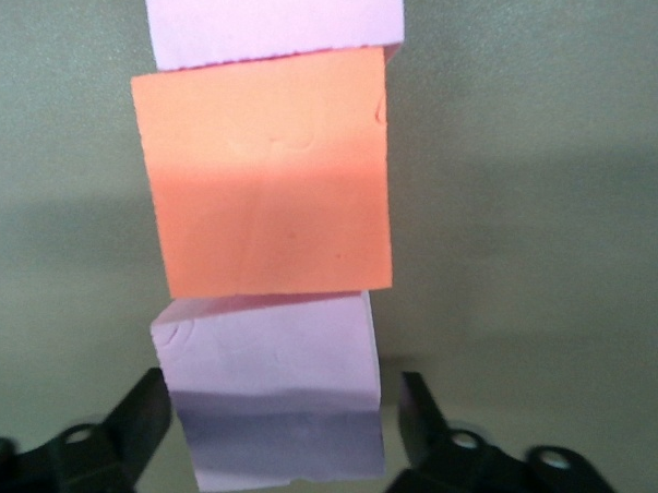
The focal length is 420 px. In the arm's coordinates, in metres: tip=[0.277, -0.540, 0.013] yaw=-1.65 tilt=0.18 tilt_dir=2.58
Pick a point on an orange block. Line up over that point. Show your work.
Orange block: pixel (266, 178)
Spot straight below the gripper: (285, 395)
Gap right in the picture ≈ 0.004 m
Gap up in the picture ≈ 0.090 m
Picture right, in the arm's axes = (cos(yaw), sin(yaw)) = (cos(-1.65), sin(-1.65)) = (-0.079, -0.997)
Picture up, in the arm's axes = (-sin(yaw), cos(yaw)) = (0.997, -0.079)
Move = gap right * picture right + gap up * picture up = 0.004 * (-0.079, -0.997) + 0.090 * (0.997, -0.079) = (0.089, -0.011) m
Goal = tip + move = (0.277, -0.540) + (0.089, -0.011) = (0.366, -0.551) m
Length of the move = sqrt(0.089^2 + (-0.011)^2) = 0.090 m
Lined up already (within 0.02 m)? 0.090 >= 0.02, so no
